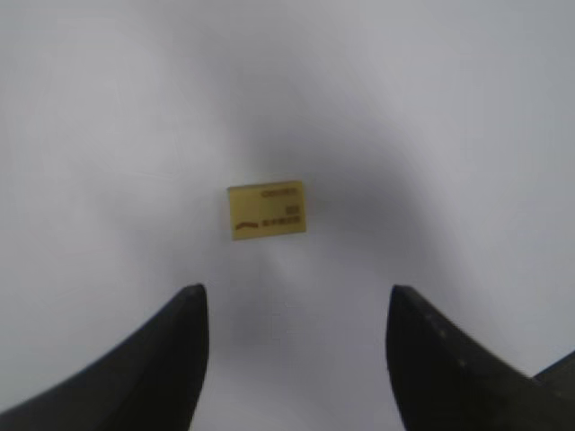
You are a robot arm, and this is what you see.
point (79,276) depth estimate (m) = 0.186
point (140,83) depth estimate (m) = 0.179
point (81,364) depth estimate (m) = 0.191
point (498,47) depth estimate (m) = 0.198
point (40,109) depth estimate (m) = 0.175
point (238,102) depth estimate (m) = 0.185
